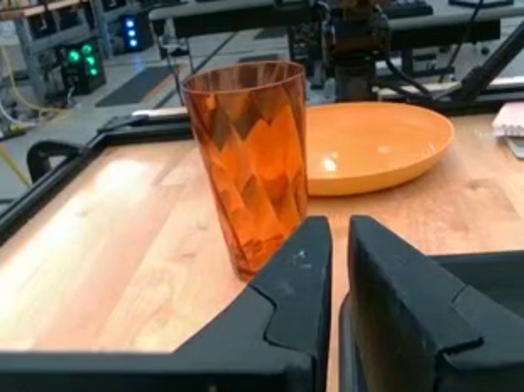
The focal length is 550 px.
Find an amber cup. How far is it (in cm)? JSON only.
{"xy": [244, 97], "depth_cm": 35.4}
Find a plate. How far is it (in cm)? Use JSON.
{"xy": [376, 141], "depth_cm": 65.5}
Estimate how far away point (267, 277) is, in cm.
7.9
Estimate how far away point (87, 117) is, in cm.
420.7
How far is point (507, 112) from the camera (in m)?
0.674
